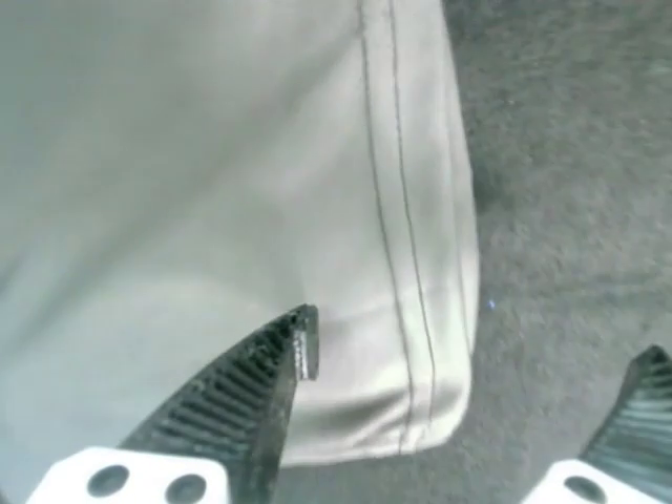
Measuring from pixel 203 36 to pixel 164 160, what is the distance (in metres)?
0.037

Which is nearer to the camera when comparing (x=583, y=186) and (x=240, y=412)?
(x=240, y=412)

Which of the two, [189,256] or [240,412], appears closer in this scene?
[240,412]

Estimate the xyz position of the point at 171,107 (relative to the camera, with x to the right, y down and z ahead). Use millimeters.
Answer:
(-51, -42, 138)

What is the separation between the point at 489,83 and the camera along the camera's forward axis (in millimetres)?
130

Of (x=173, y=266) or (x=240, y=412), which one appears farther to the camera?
(x=173, y=266)

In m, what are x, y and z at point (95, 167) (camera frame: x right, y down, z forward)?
(-0.077, -0.026, 0.144)

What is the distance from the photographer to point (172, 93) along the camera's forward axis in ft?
0.448

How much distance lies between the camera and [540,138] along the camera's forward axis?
0.445 ft

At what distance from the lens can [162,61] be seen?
134 mm

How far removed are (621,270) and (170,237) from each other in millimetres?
143

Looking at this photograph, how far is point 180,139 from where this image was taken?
0.140 metres

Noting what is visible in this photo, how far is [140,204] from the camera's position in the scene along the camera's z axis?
0.481ft

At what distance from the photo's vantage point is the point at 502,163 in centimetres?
13.9

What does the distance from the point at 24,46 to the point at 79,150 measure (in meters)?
0.031

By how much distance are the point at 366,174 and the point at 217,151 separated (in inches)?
1.77

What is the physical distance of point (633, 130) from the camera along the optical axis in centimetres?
13.4

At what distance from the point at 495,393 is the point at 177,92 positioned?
5.77 inches

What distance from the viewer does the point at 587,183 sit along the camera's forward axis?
14.0 centimetres

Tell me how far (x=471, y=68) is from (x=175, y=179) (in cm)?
9.1

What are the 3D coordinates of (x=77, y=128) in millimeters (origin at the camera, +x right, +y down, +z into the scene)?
(-80, -36, 140)
